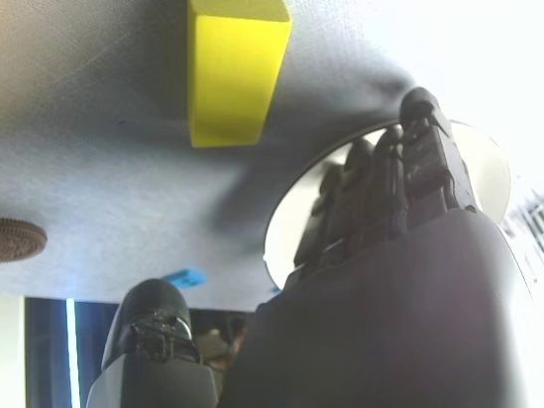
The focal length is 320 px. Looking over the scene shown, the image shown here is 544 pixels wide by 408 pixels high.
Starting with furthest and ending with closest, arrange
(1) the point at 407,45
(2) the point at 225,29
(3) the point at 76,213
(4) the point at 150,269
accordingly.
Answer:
(4) the point at 150,269, (3) the point at 76,213, (1) the point at 407,45, (2) the point at 225,29

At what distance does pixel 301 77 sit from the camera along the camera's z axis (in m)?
0.141

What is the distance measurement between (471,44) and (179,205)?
182mm

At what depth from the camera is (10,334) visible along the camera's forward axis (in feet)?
1.546

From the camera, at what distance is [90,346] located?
561mm

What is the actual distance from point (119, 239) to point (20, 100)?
0.131 meters

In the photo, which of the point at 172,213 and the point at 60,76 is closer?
the point at 60,76

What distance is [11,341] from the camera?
469 mm

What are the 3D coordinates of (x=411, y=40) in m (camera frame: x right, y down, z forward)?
(0.060, -0.070, 0.135)

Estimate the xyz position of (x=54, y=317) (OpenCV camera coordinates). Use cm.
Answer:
(-33.0, 17.3, 52.6)

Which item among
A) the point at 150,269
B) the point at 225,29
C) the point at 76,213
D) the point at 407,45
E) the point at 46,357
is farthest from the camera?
the point at 46,357

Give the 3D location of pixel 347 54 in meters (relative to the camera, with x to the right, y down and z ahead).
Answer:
(0.032, -0.062, 0.135)

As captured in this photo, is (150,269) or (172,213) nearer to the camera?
(172,213)

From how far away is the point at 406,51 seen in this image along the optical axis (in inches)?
5.50

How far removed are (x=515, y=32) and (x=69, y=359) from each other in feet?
2.118

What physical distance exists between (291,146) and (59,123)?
104mm

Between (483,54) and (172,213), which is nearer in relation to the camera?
(483,54)

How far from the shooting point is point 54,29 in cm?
10.2

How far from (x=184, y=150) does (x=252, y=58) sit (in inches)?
2.76

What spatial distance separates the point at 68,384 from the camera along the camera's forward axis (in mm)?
500

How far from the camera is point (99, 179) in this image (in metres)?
0.172

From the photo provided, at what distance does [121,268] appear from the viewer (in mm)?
285

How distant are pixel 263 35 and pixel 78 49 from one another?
5.8 centimetres
